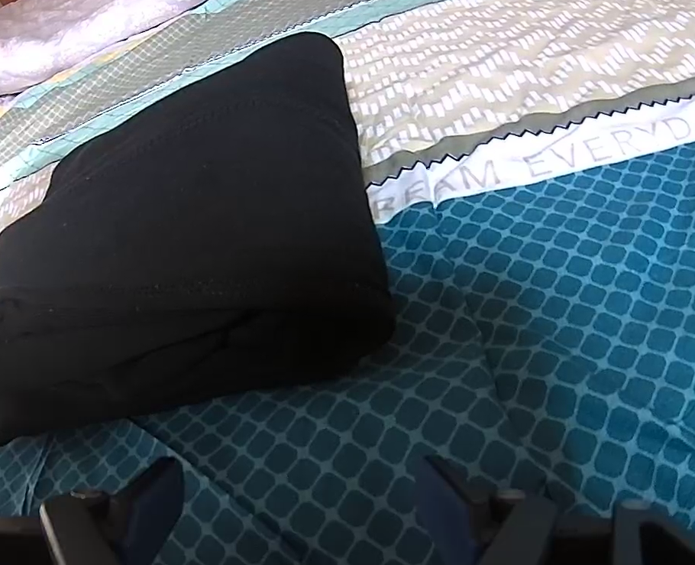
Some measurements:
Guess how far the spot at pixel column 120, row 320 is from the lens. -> Judging by eye, the spot at pixel column 120, row 320 is 7.8 in from the camera.
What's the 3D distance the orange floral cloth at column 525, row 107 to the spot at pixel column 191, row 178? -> I can't tell, because I don't see any orange floral cloth.
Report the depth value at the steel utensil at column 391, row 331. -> I don't see the steel utensil anywhere in the frame.
